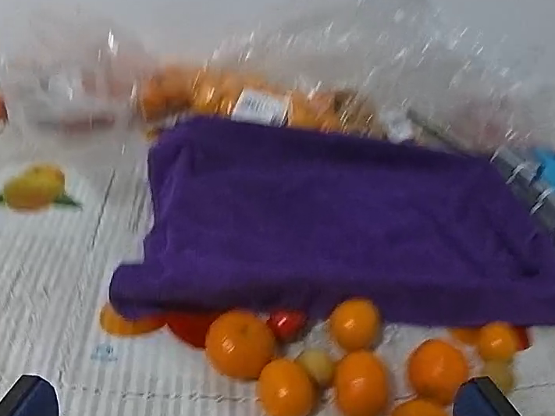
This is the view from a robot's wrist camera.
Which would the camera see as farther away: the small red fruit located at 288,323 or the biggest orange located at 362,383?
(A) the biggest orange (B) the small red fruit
(B) the small red fruit

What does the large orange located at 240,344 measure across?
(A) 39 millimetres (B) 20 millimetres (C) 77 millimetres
(A) 39 millimetres

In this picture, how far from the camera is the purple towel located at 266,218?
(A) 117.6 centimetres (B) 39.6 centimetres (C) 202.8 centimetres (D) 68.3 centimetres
(B) 39.6 centimetres

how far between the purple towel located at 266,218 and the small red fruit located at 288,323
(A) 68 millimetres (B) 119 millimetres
(B) 119 millimetres

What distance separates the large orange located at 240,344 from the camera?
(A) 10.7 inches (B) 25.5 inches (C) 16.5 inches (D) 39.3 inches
(A) 10.7 inches

